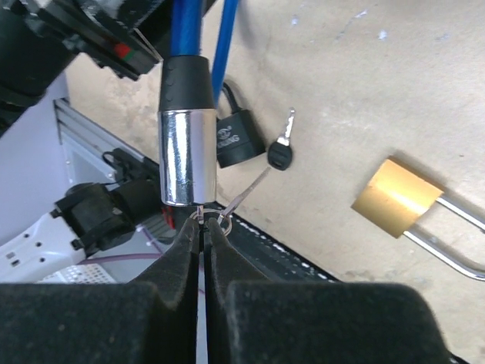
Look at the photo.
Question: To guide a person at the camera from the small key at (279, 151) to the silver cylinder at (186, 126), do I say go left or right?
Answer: left

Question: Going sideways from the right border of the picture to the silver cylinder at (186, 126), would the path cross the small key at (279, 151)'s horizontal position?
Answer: yes

